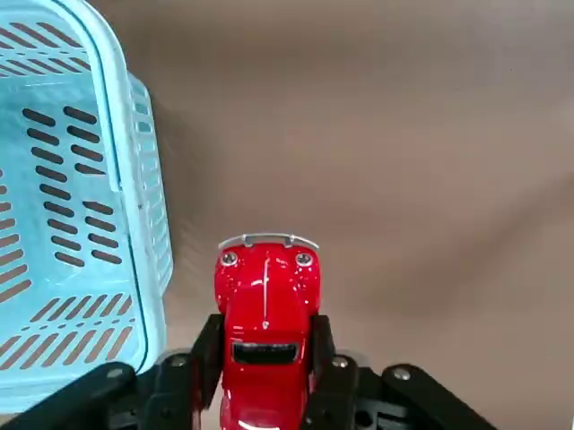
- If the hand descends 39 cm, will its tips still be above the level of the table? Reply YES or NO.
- NO
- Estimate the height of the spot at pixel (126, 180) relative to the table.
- 18.2 cm
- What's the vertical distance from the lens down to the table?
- 43.6 cm
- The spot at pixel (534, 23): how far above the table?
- 0.0 cm
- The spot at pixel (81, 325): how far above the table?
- 8.5 cm
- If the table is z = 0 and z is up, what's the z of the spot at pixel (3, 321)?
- 8.3 cm
